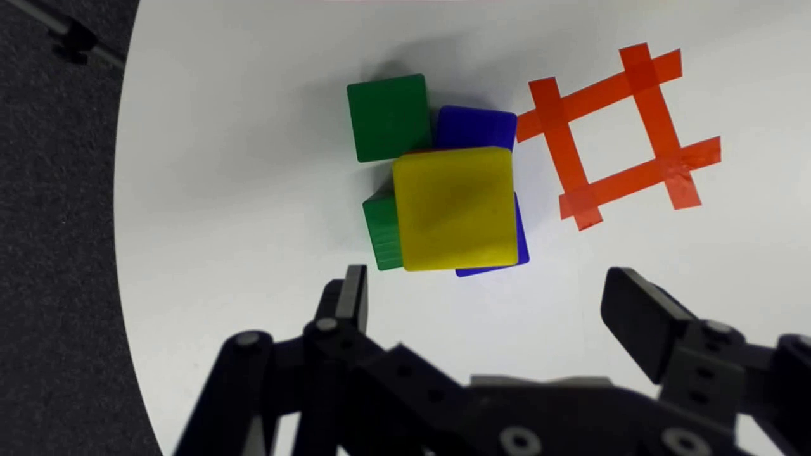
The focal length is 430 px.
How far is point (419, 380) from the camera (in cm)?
8.8
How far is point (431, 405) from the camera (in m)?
0.081
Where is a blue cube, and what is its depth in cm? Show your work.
Pixel: (471, 127)
Opposite edges: (436, 127), (516, 129)
Size in pixels = sqrt((516 - 436)**2 + (129 - 127)**2) = 80 px
Actual size ~ 5.0 cm
Depth = focal length * actual size / size in pixels = 430 * 5.0 / 80 = 26.9 cm
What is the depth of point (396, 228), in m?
0.290
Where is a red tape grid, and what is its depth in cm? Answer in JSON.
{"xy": [646, 73], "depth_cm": 30.1}
